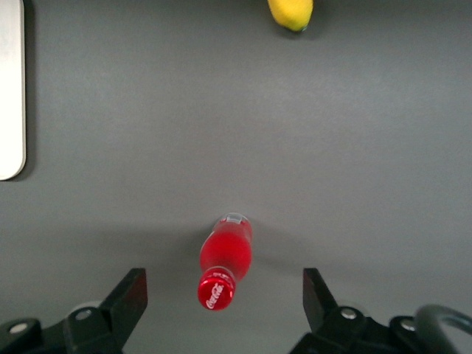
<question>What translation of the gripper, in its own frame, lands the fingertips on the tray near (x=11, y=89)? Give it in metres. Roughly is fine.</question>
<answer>left 0.31 metres / up 0.14 metres / forward 0.25 metres</answer>
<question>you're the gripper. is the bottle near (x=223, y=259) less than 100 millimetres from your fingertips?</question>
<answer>yes</answer>
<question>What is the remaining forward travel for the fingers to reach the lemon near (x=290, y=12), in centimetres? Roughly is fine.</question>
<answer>21 centimetres</answer>
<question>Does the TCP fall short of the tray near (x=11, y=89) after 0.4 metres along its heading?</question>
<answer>no</answer>
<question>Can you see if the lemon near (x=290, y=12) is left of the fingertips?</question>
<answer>no</answer>
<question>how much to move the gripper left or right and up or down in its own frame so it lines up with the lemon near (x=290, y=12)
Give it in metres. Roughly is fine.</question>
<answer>right 0.07 metres / up 0.22 metres</answer>
